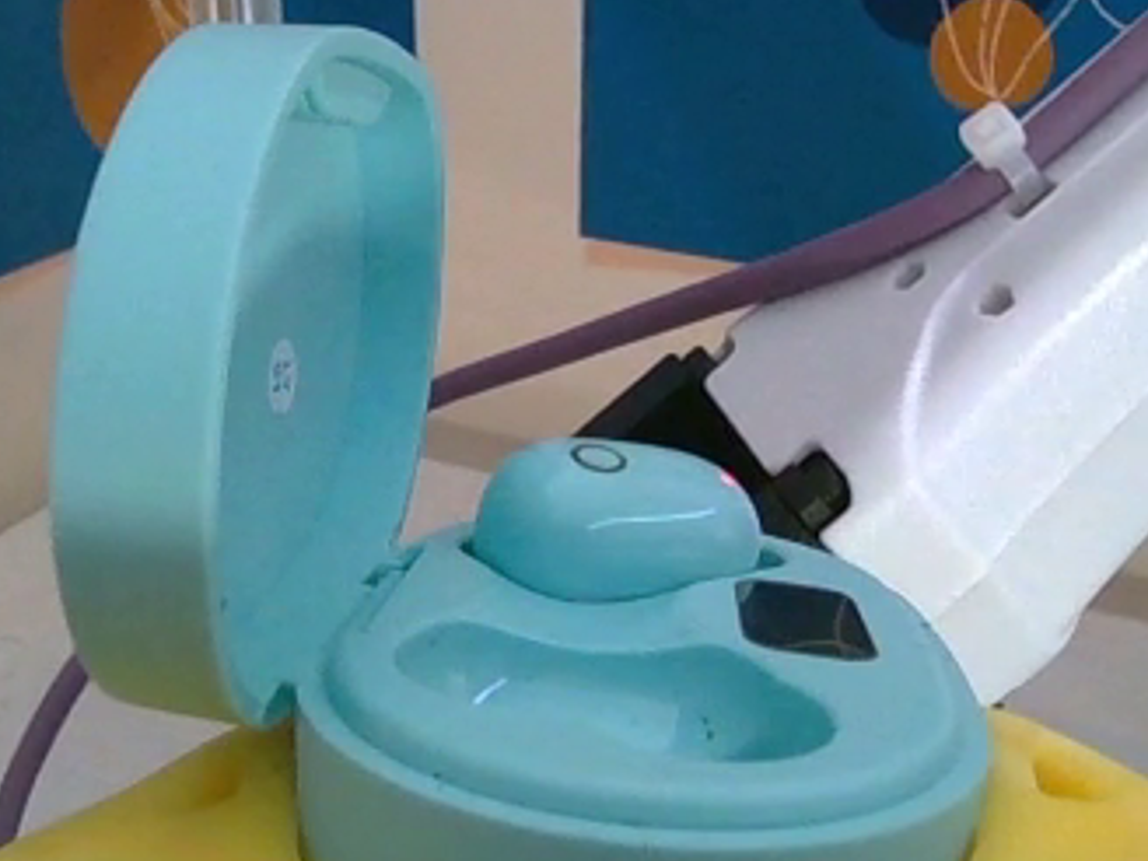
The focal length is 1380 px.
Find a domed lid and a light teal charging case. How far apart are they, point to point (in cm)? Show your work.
Domed lid: pixel (285, 516), depth ~ 9.3 cm
Light teal charging case: pixel (642, 771), depth ~ 6.5 cm
Offset in the image plane ~ 2.5 cm
Depth offset = 9.3 - 6.5 = 2.8 cm
Distance = sqrt(offset in the image plane**2 + depth offset**2) = sqrt(2.5**2 + 2.8**2) = 3.8 cm
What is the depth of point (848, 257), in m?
0.225
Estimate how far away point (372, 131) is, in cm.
9.6
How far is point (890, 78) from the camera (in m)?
0.716
